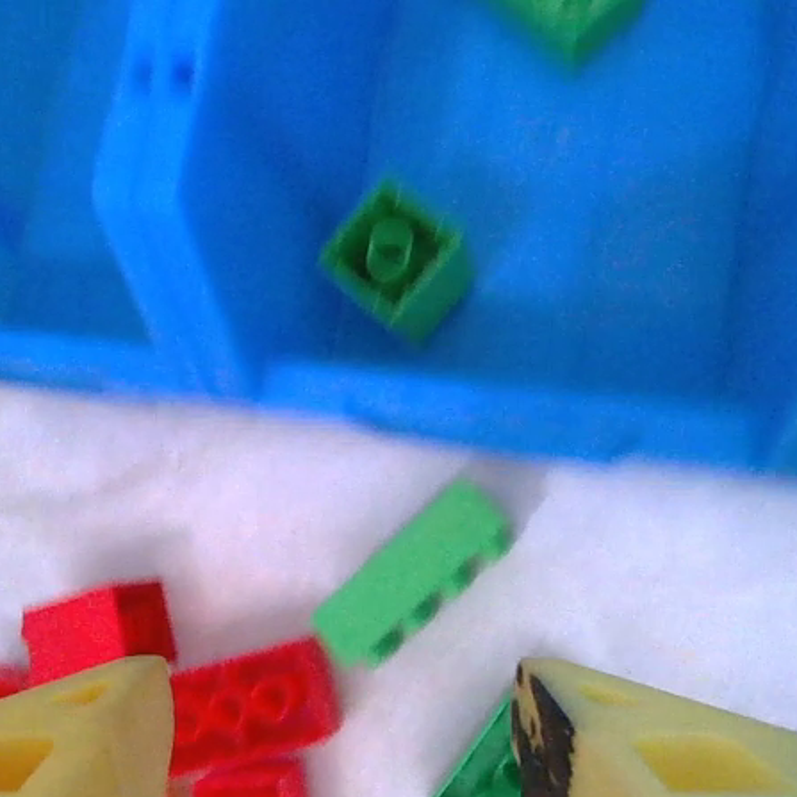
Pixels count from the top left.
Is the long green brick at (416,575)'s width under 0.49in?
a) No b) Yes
a) No
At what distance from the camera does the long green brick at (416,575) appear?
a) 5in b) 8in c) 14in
b) 8in
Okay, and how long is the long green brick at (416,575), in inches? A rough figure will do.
3in.
